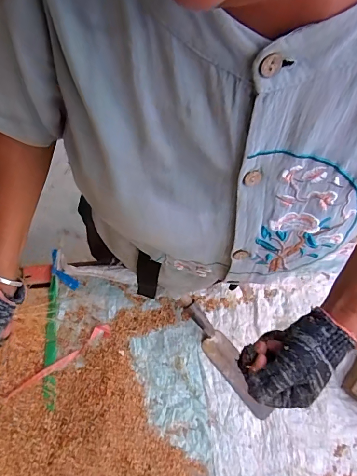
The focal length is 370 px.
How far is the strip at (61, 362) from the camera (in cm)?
74.7
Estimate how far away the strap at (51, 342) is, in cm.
76.0
